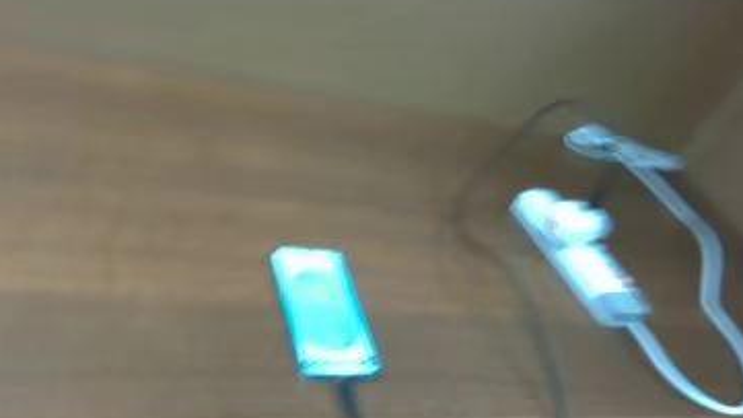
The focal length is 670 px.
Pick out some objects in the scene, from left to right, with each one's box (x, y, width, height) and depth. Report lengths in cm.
1. light blue smartphone: [272, 247, 111, 132]; 57.3 cm
2. white power strip: [510, 189, 140, 138]; 75.8 cm

